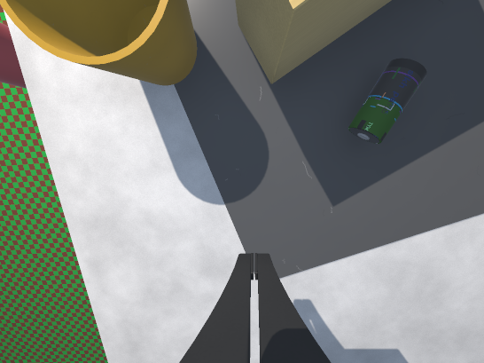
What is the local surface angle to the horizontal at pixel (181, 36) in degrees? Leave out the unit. 82
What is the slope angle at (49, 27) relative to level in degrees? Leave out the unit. 82
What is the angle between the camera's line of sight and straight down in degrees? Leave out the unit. 10
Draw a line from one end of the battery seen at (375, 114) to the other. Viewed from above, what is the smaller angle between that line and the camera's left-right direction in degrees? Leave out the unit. 62
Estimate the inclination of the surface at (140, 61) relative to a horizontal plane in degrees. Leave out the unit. 82
